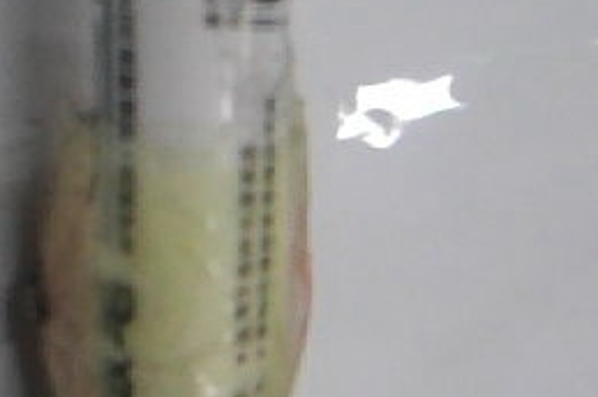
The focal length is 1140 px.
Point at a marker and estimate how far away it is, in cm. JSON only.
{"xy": [174, 229], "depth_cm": 9.1}
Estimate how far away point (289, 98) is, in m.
0.092
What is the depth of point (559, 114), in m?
0.137
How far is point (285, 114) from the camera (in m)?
0.092
